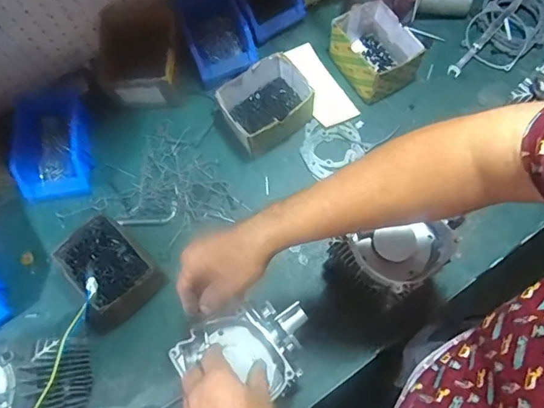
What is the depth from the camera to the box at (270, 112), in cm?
79.2
